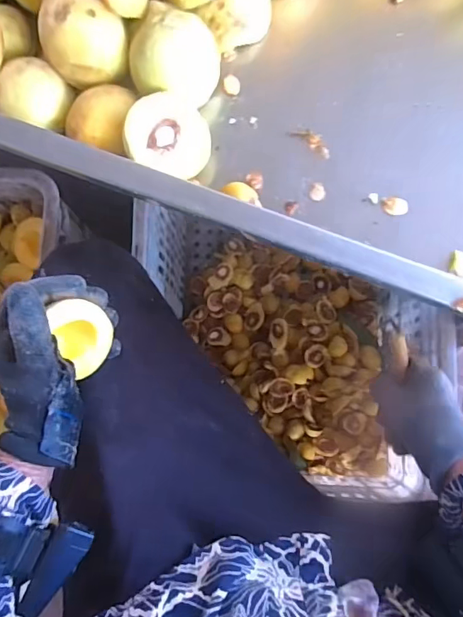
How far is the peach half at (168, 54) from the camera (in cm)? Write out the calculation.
Edge pixels: (151, 1), (200, 108)
Physical size ≈ 9.2 cm
Size in pixels = √((200 - 151)² + (108 - 1)²) = 118 px
Focal length ≈ 460 px
Distance from the camera = focal length · physical size / size in pixels = 460 · 9.2 / 118 = 35.9 cm
